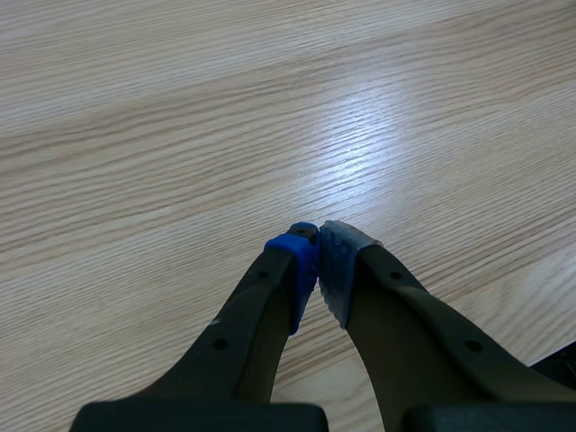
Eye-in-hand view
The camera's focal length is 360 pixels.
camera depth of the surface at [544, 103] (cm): 21.1
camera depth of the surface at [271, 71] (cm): 20.8
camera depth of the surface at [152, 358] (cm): 14.1
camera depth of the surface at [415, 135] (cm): 19.5
